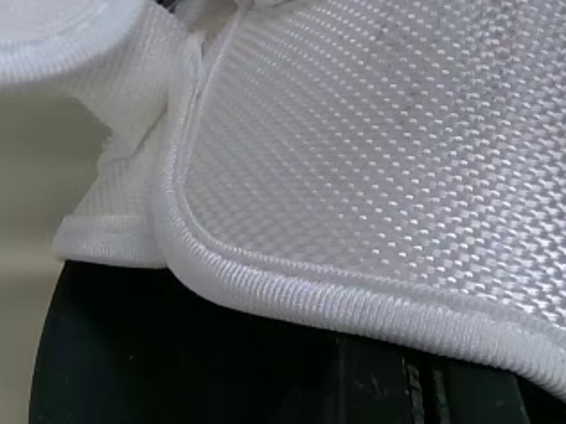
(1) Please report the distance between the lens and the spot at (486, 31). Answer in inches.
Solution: 3.3 inches from the camera.
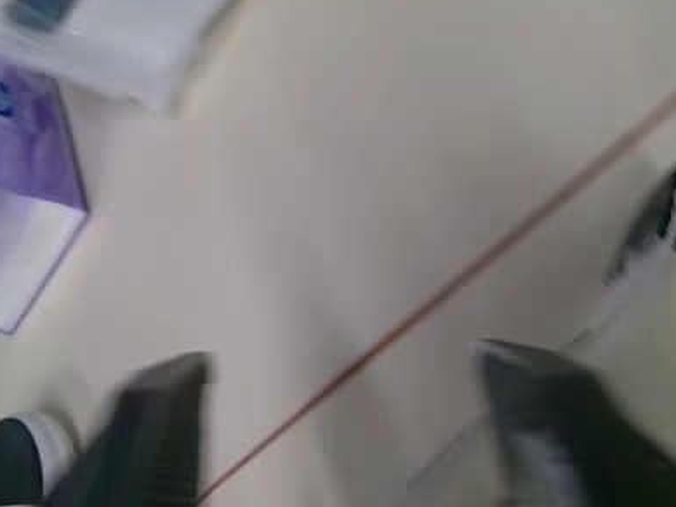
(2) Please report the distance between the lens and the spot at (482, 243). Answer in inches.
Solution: 6.5 inches from the camera.
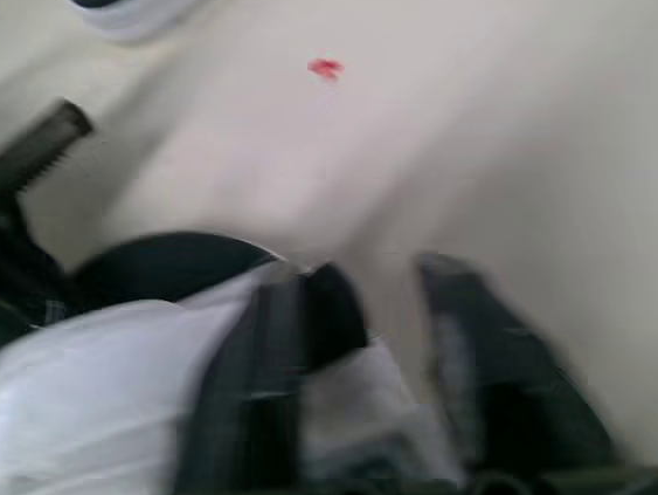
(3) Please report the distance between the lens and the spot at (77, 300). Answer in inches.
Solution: 5.8 inches from the camera.
